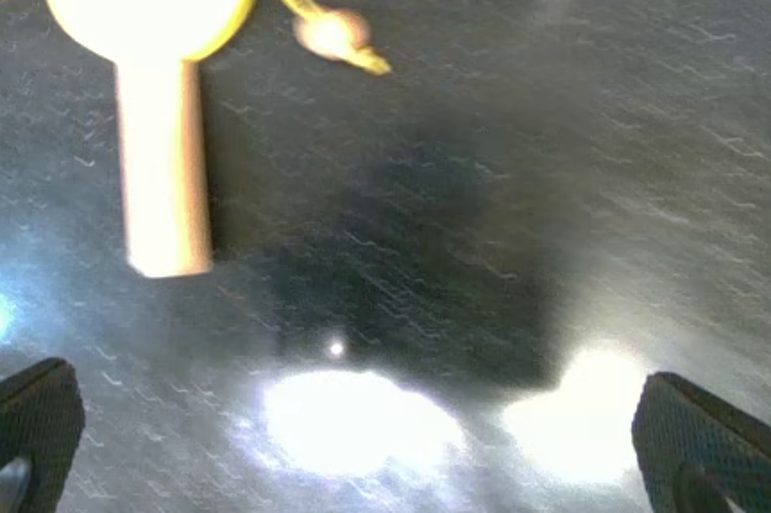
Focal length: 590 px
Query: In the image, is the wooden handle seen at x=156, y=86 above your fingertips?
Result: Yes.
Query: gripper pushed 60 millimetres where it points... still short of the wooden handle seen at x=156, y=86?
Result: Yes
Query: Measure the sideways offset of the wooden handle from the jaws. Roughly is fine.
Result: Probably 60 millimetres left.
